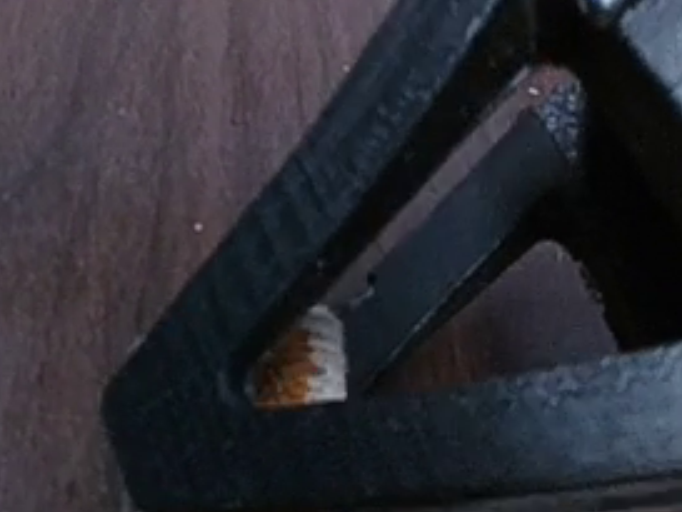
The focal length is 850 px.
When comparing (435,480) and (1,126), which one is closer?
(435,480)

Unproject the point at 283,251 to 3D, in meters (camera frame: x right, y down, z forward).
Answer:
(-0.005, 0.000, 0.081)

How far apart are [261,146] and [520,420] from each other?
91mm

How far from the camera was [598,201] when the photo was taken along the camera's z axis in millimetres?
112

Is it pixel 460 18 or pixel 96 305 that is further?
pixel 96 305

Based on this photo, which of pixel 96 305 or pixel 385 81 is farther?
pixel 96 305

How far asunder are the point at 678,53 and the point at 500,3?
1.7 cm

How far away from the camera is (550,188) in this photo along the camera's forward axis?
11.6 centimetres

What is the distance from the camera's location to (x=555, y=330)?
156 mm

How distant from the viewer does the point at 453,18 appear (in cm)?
7.5

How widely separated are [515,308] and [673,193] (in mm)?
86

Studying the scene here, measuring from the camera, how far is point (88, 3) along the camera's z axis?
5.76 inches

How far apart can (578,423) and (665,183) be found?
2.2cm

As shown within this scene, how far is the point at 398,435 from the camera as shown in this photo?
7.1cm

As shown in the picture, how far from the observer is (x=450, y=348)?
0.468 ft

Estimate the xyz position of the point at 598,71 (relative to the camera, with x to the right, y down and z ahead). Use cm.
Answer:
(2.4, -1.7, 7.4)

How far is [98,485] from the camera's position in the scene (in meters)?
0.106

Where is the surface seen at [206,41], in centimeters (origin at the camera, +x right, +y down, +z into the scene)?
(-2.4, -4.0, 15.4)

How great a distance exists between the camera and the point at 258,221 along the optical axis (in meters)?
0.082
